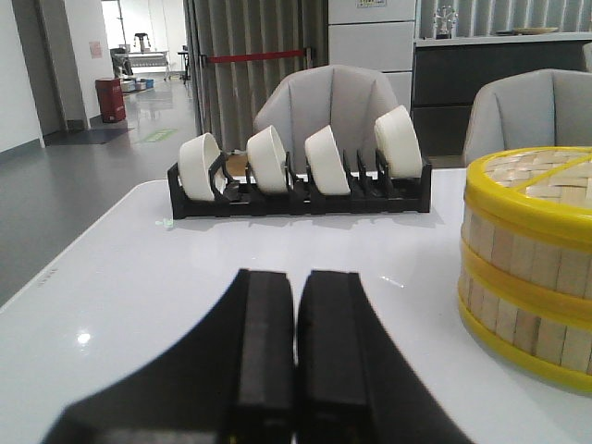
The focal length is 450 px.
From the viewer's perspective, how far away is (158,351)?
41.8cm

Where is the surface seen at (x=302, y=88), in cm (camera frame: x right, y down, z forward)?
(1.7, -38.3, 153.7)

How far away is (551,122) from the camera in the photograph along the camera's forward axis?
105.0 centimetres

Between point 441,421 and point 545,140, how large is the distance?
1129mm

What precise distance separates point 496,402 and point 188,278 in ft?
1.138

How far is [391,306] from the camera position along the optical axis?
0.469m

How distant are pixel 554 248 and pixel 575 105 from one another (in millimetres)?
853

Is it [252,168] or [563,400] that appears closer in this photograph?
[563,400]

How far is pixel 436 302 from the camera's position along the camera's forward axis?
470 millimetres

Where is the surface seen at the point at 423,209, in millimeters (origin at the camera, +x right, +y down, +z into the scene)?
(193, 12, 695)

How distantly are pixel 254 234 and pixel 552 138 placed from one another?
781mm

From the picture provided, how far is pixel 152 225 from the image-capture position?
70.2cm

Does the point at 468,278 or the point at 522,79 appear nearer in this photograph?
the point at 468,278

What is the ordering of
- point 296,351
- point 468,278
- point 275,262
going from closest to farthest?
point 296,351 → point 468,278 → point 275,262

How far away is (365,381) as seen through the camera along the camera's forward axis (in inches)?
3.19

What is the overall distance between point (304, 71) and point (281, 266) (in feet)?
3.752

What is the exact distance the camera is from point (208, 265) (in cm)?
57.1

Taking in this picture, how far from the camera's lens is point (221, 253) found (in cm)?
60.0

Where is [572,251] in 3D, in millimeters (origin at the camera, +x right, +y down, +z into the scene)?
(192, 35, 320)

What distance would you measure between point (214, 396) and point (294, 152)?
4.923 ft

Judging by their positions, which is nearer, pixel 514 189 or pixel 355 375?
pixel 355 375

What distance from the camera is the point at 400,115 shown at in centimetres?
69.7

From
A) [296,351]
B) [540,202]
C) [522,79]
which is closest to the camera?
[296,351]
